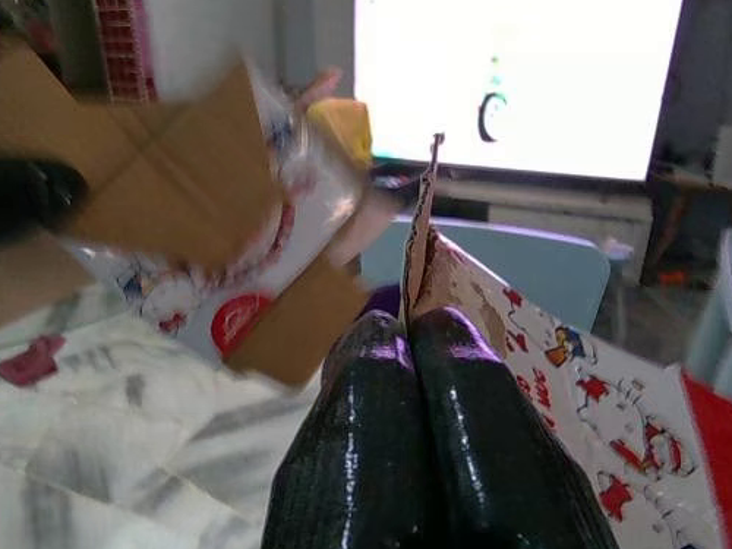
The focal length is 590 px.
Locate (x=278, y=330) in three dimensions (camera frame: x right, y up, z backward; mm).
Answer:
(-32, -20, -214)

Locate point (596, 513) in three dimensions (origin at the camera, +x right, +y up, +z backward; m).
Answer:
(0.024, -0.025, -0.062)

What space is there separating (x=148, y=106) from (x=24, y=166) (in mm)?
39

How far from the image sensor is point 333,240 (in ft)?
0.679

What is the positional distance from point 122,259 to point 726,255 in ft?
4.281

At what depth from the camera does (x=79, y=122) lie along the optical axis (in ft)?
0.570

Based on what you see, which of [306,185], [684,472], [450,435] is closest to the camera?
[450,435]

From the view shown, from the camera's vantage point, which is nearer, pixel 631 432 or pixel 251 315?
pixel 631 432

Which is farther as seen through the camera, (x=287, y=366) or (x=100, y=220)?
(x=287, y=366)

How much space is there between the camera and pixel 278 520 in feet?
0.197

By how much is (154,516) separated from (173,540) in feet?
0.257

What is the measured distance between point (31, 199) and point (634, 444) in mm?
181

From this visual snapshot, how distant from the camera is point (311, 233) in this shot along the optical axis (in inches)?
8.02

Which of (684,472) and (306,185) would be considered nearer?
(684,472)

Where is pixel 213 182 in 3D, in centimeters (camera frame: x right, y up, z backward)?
(-4.8, 2.9, -18.6)

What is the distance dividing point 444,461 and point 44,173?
0.153m

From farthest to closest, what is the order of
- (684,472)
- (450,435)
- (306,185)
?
(306,185) > (684,472) > (450,435)

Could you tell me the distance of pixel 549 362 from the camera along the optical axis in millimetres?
174

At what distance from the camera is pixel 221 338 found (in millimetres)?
208

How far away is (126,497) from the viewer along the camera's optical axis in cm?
119.2

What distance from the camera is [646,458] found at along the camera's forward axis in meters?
0.163

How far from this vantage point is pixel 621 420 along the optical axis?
170 mm

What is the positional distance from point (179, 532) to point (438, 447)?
1.204m
